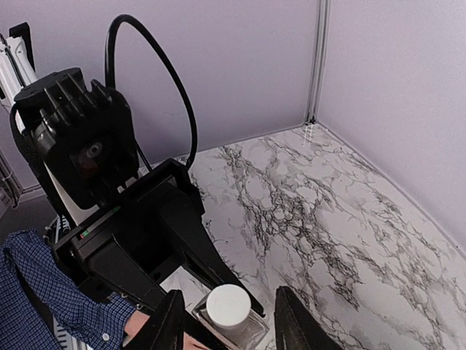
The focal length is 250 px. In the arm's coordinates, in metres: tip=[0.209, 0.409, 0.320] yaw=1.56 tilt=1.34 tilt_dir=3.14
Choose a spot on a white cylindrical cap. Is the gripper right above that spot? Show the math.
White cylindrical cap: at (228, 302)
Going straight down, the gripper lands at: (229, 299)
Error right in the image ≈ 0.000 m
Error up in the image ≈ -0.007 m
Image right, in the arm's axes = (cos(yaw), sin(yaw)) = (cos(1.56), sin(1.56)) = (0.011, 1.000)
Image up, in the arm's axes = (-sin(yaw), cos(yaw)) = (-1.000, 0.011)
Move = error right × image right + error up × image up = 0.000 × (0.011, 1.000) + (-0.007) × (-1.000, 0.011) = (0.007, 0.000) m
Target = tip + move = (0.209, 0.409) + (0.007, 0.000) = (0.216, 0.409) m
Distance to move = √(0.007² + 0.000²) = 0.007 m
Lined up (within 0.02 m)? 0.007 < 0.02, so yes
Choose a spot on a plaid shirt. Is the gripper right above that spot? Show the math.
Plaid shirt: at (96, 324)
Going straight down, the gripper lands at: (229, 299)
Error right in the image ≈ -0.223 m
Error up in the image ≈ 0.054 m (measured parallel to the ground, though from here the point appears below the landing spot)
Image right, in the arm's axes = (cos(yaw), sin(yaw)) = (cos(1.56), sin(1.56)) = (0.011, 1.000)
Image up, in the arm's axes = (-sin(yaw), cos(yaw)) = (-1.000, 0.011)
Move = error right × image right + error up × image up = -0.223 × (0.011, 1.000) + 0.054 × (-1.000, 0.011) = (-0.056, -0.222) m
Target = tip + move = (0.209, 0.409) + (-0.056, -0.222) = (0.153, 0.187) m
Distance to move = √((-0.056)² + (-0.222)²) = 0.229 m
Lined up (within 0.02 m)? 0.229 ≥ 0.02, so no
